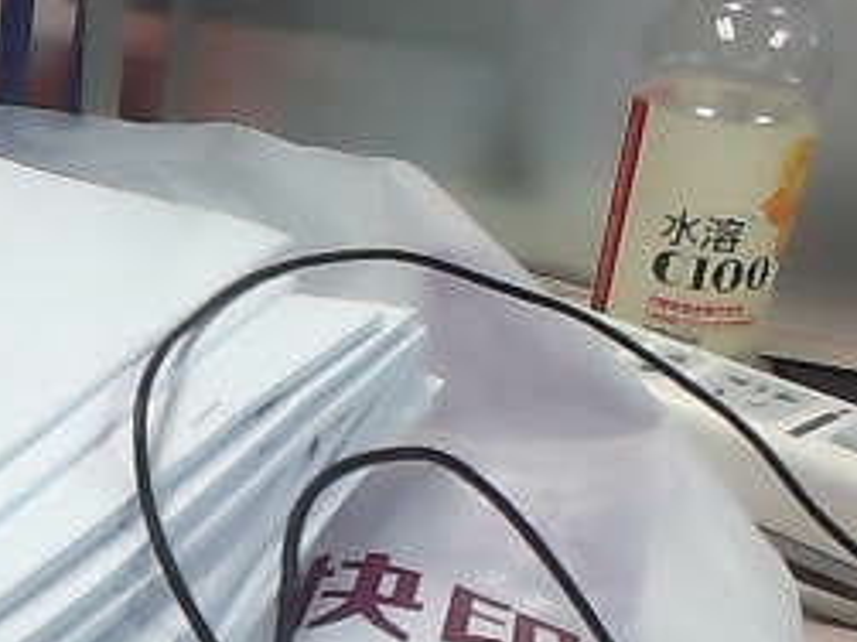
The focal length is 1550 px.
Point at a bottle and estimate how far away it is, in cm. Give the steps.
Location: (722, 117)
Endpoints: (664, 51), (820, 88)
Apparent size = sqrt((820 - 664)**2 + (88 - 51)**2) = 160 px
Actual size ~ 5.3 cm
Distance from the camera = focal length * actual size / apparent size = 1550 * 5.3 / 160 = 51.3 cm
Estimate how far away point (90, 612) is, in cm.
28.3
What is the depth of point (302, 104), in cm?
63.7
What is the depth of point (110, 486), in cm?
30.4
